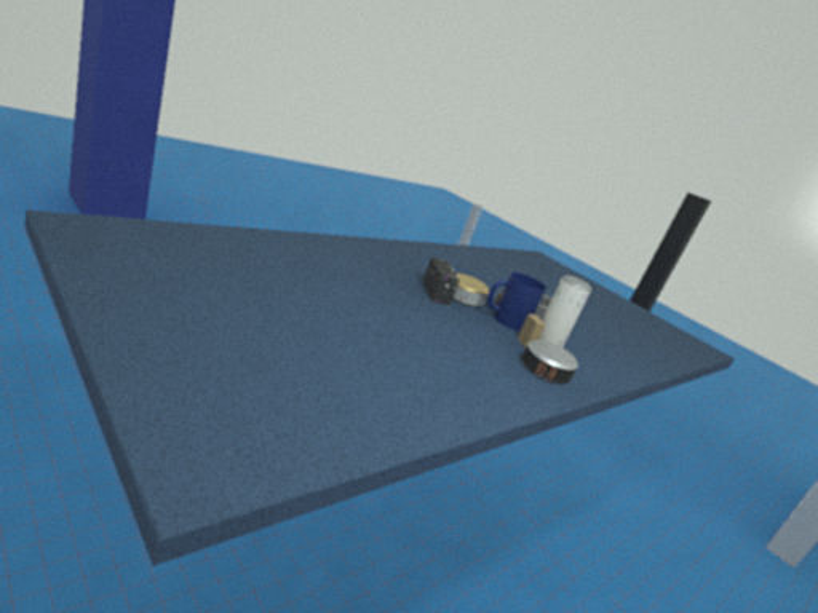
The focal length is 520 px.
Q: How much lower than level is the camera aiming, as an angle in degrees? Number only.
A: 22
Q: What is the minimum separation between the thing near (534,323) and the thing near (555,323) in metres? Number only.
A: 0.011
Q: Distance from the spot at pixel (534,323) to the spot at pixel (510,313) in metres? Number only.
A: 0.074
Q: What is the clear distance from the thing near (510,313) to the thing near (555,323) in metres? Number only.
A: 0.027
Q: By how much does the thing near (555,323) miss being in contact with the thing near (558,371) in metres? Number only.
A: 0.035
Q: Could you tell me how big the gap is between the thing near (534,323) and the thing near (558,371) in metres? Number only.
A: 0.026
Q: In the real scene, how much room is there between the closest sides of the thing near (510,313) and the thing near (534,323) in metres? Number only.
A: 0.033
